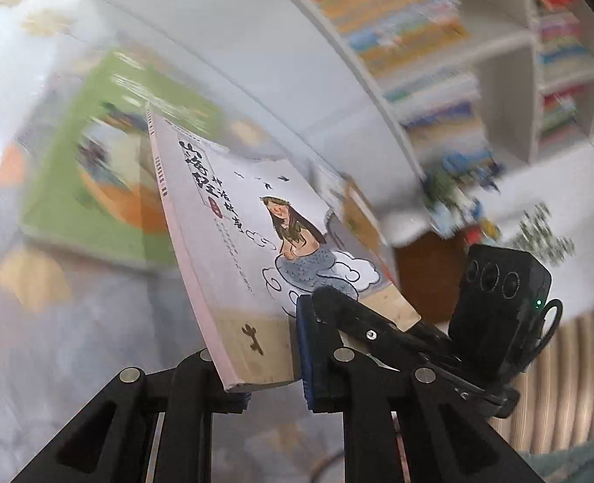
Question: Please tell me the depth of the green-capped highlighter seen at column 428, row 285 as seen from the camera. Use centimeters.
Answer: Not found.

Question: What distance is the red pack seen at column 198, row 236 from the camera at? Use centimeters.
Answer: Red pack not visible.

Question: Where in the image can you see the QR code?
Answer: Not in frame.

